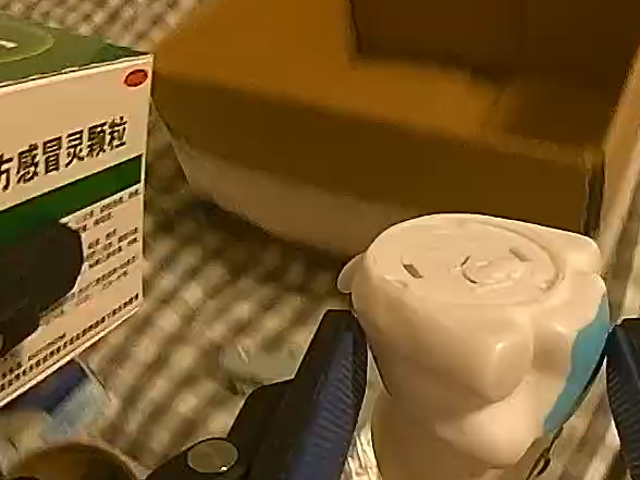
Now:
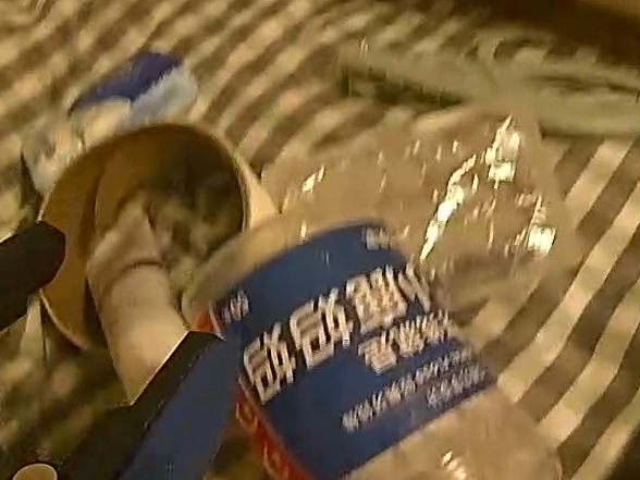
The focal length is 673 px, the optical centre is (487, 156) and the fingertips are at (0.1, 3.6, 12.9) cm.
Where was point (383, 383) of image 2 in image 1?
out of view
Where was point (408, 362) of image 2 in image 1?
out of view
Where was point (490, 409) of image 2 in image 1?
out of view
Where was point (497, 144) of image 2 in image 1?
[358, 455]
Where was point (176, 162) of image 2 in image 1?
[94, 469]
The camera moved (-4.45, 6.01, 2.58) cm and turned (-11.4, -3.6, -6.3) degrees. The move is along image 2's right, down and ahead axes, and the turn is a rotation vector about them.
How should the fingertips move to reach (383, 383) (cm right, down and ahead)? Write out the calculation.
Match in image 1: out of view, so can't triangulate
Depth ≈ 13.3 cm
Right of the camera ≈ -2.2 cm
Down from the camera ≈ 4.7 cm
Offset = (right, down, depth) − fingertips = (-2.2, 4.7, 13.3) − (0.1, 3.6, 12.9) = (-2.3, 1.1, 0.4) cm
Between the fingers? maybe
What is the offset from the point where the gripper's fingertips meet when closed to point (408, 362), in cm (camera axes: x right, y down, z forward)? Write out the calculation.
Match in image 1: out of view, so can't triangulate
Depth ≈ 13.7 cm
Right of the camera ≈ -1.7 cm
Down from the camera ≈ 4.4 cm
Offset = (right, down, depth) − fingertips = (-1.7, 4.4, 13.7) − (0.1, 3.6, 12.9) = (-1.8, 0.8, 0.8) cm
Between the fingers? maybe
